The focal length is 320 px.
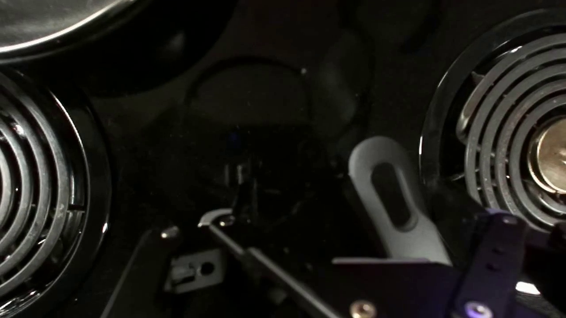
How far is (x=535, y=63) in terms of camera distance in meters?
0.25

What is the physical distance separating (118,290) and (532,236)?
0.13 metres

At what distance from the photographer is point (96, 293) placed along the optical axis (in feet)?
0.81

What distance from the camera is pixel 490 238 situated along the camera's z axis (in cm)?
10.0

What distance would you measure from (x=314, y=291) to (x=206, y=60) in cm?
20.8

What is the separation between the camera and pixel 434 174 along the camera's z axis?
0.26m

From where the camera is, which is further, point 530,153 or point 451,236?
point 530,153

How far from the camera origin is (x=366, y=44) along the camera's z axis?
0.25 m

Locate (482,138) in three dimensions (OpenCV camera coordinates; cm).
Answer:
(15.5, -1.7, 25.5)

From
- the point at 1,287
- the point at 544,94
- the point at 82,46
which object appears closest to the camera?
the point at 82,46

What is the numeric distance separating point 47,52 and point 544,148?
339mm

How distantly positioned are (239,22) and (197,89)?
0.194ft

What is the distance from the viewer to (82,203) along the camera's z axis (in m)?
0.23

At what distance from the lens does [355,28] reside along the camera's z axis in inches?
9.78

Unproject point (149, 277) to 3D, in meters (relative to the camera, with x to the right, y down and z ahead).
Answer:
(-0.036, 0.031, 0.086)

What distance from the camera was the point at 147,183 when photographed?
0.24 m

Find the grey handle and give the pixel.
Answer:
(426, 239)

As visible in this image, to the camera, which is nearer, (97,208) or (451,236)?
(451,236)
